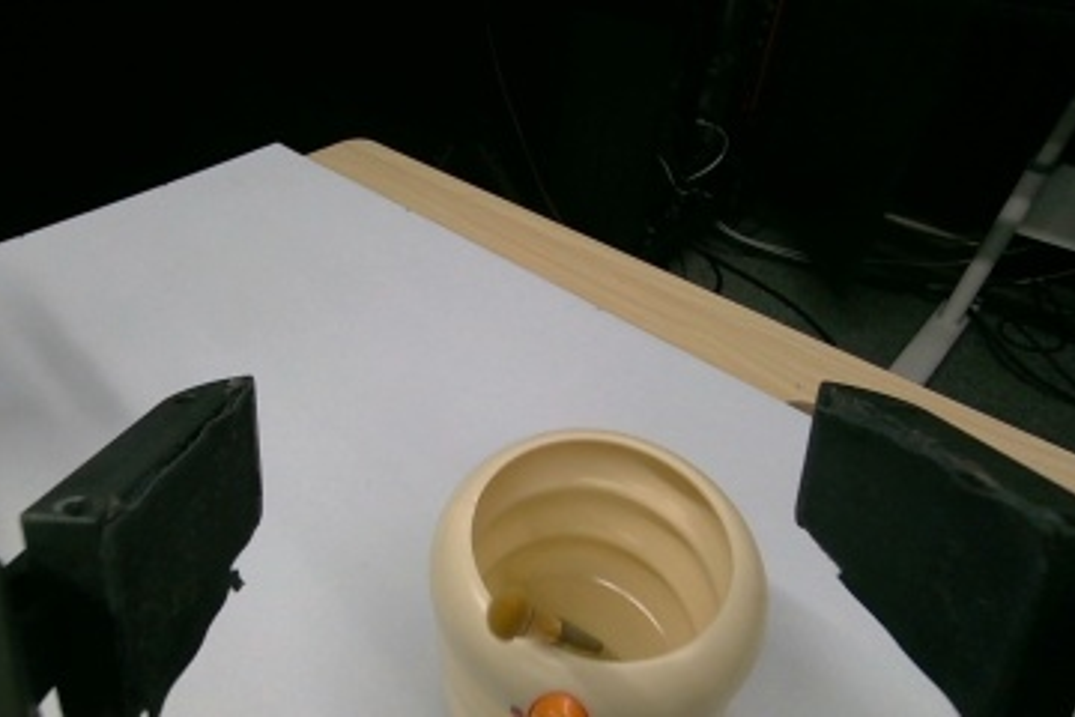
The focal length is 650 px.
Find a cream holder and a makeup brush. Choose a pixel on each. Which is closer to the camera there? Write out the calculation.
Cream holder: at (586, 521), depth ≈ 25.2 cm
Makeup brush: at (521, 625), depth ≈ 17.1 cm
Comparison: 17.1 < 25.2
Answer: makeup brush
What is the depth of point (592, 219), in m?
1.532
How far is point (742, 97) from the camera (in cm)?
160.1
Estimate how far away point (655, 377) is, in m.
0.390
